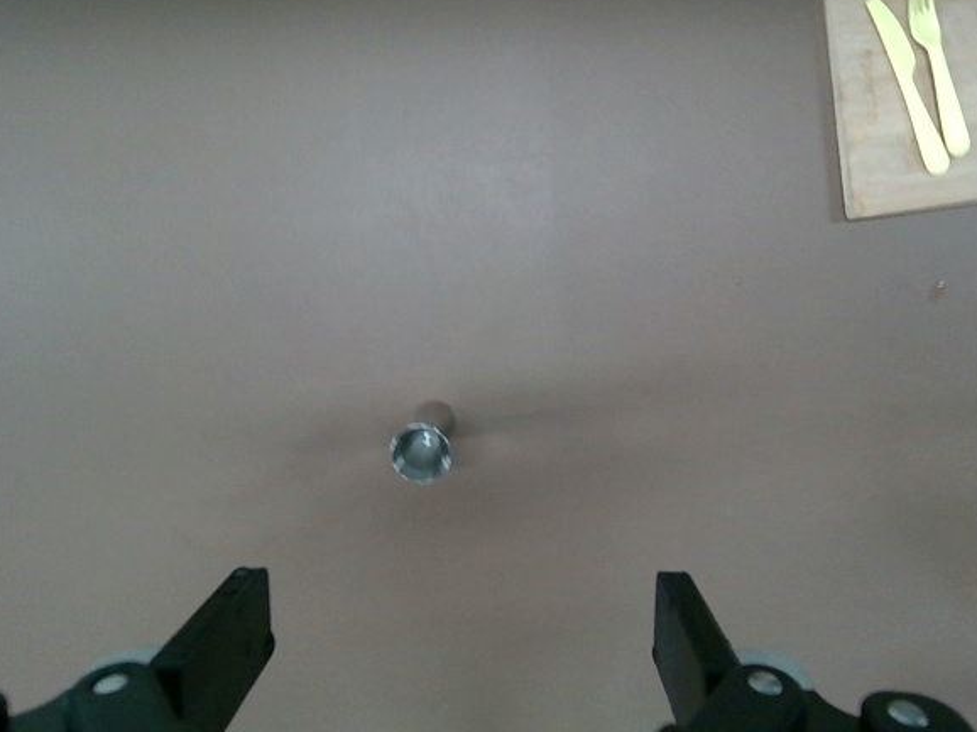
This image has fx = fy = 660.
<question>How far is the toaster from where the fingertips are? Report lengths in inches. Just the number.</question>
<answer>no toaster visible</answer>
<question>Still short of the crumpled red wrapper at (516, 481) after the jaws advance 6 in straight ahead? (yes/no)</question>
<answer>no crumpled red wrapper in view</answer>
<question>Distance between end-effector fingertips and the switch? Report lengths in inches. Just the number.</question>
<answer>not in the image</answer>
